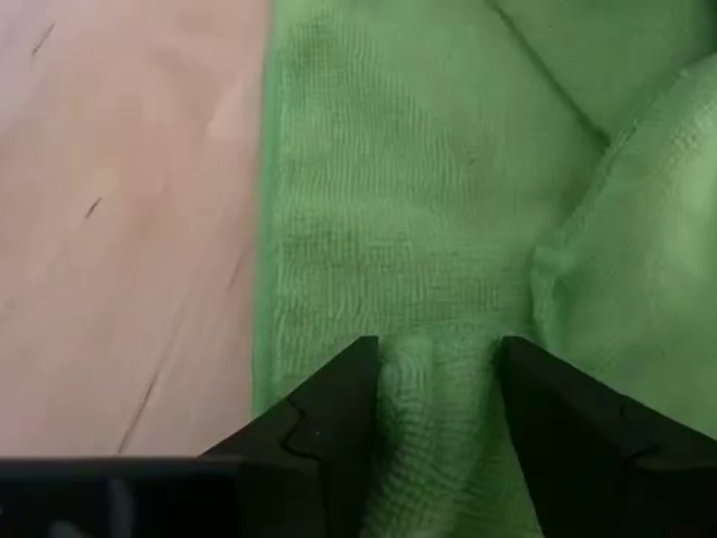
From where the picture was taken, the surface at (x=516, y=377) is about 9 cm away.
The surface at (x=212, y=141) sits 13 cm from the camera.
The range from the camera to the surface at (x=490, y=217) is 13 cm.
